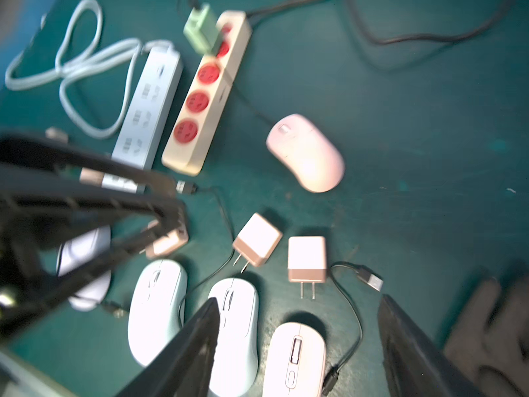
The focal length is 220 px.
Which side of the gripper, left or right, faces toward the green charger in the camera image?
left
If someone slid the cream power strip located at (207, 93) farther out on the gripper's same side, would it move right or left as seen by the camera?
left
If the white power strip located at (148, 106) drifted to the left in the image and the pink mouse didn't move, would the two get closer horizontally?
no
